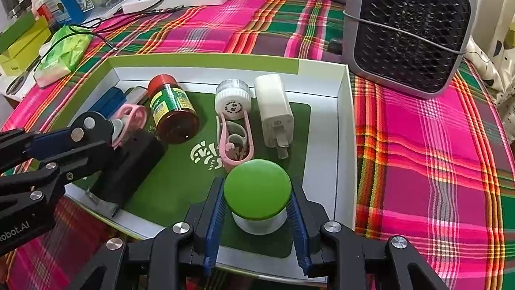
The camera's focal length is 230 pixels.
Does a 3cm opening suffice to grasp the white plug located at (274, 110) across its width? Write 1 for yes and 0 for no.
1
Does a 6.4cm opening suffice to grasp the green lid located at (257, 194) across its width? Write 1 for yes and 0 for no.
1
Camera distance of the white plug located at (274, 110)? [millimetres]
133mm
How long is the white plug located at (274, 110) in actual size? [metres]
0.058m
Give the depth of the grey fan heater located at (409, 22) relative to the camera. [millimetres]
129mm
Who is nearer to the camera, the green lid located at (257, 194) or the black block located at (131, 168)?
The green lid
